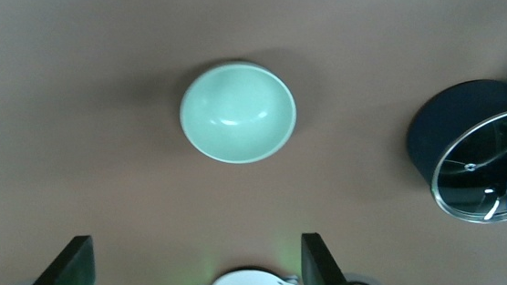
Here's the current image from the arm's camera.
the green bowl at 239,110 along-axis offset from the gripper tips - 30.7 centimeters
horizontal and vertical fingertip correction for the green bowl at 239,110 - Right by 3.7 centimeters and up by 2.3 centimeters
